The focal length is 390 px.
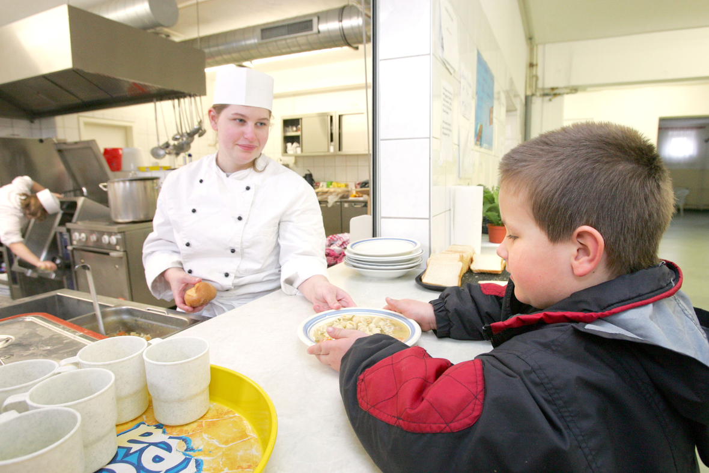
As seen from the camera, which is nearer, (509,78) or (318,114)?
(509,78)

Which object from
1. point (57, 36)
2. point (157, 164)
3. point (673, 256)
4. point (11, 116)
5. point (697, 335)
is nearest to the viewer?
point (697, 335)

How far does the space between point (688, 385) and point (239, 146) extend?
4.32 feet

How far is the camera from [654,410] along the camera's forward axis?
19.9 inches

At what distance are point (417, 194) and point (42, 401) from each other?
4.59 feet

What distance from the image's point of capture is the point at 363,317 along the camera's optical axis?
3.19ft

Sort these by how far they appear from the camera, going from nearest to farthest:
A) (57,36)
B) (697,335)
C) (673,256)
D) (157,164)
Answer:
(697,335) < (57,36) < (673,256) < (157,164)

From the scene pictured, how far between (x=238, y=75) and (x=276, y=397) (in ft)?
3.53

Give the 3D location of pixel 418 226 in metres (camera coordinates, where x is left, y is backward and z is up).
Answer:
(-0.27, -1.68, 0.04)

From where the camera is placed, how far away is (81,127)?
185 inches

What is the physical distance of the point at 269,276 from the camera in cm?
149

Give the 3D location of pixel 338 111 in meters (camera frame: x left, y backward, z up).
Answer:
(0.25, -6.19, 1.96)

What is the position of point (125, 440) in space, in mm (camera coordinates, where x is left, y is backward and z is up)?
(322, -555, -287)

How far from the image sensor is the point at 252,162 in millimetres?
1515

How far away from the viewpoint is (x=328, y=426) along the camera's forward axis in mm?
612

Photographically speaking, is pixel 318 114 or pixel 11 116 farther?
pixel 318 114

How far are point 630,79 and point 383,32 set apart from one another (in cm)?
600

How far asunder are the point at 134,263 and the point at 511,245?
294 cm

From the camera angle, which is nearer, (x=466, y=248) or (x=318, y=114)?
(x=466, y=248)

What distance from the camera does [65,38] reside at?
8.48 feet

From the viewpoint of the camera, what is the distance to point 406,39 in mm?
1597

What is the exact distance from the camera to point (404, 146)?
165cm

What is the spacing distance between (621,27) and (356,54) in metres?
3.77
